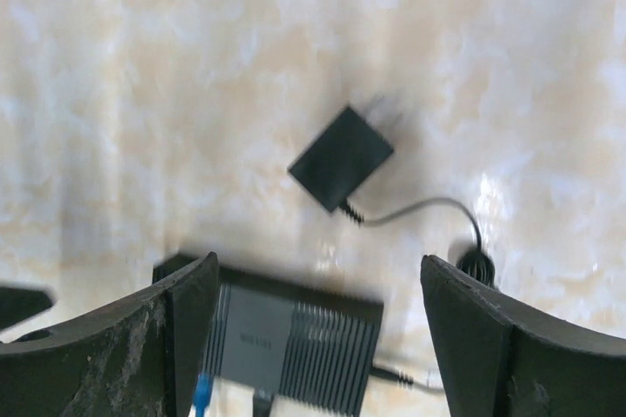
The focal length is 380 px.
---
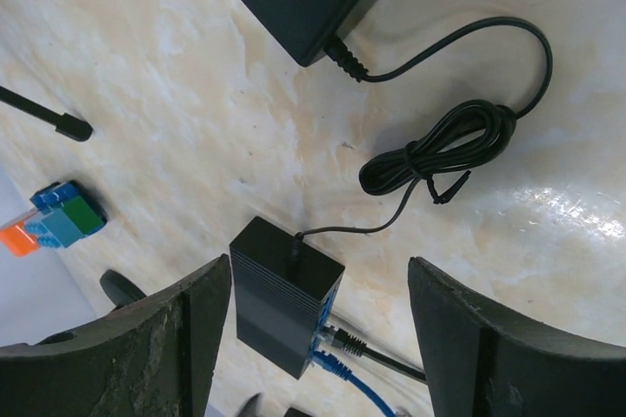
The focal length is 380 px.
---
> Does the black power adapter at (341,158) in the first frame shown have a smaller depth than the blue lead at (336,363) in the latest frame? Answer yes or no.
Yes.
